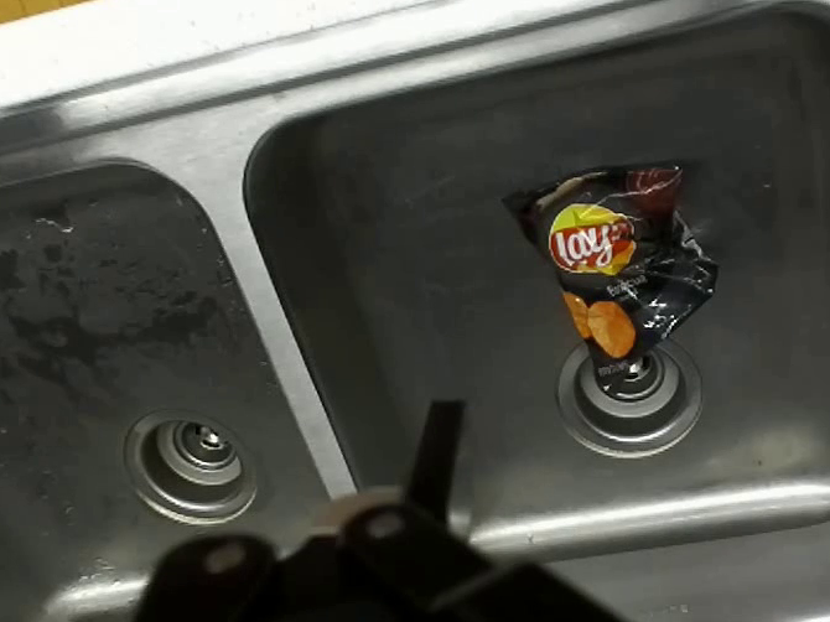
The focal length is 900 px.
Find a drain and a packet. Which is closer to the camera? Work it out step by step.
Drain: pixel (629, 415), depth ~ 73.0 cm
Packet: pixel (602, 223), depth ~ 60.5 cm
Depths: 60.5 < 73.0
Answer: packet
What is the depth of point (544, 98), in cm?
60.2
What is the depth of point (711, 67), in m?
0.584
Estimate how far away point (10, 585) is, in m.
0.789
